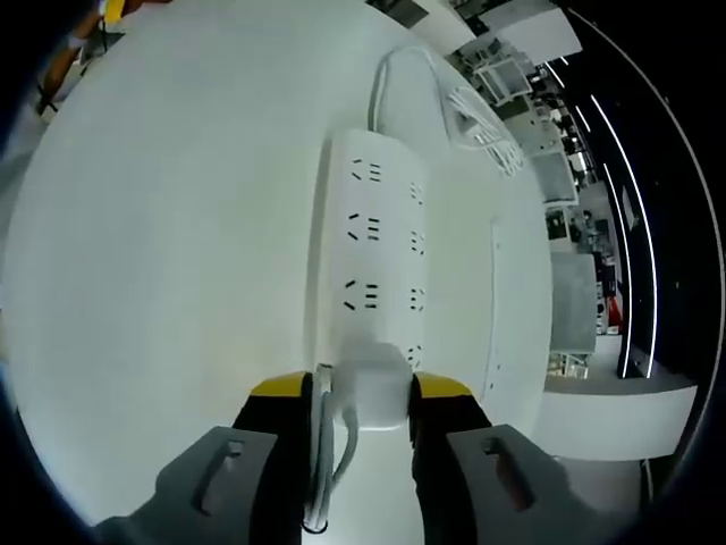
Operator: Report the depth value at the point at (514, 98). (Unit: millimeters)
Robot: 1919mm
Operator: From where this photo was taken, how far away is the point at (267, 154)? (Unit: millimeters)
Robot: 154mm
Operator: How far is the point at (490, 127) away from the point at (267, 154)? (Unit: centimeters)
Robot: 36.9cm
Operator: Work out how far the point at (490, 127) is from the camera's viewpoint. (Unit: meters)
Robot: 0.315m
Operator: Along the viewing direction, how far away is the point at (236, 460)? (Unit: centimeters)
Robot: 4.5cm
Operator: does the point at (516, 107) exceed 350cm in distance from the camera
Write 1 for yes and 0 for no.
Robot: 0
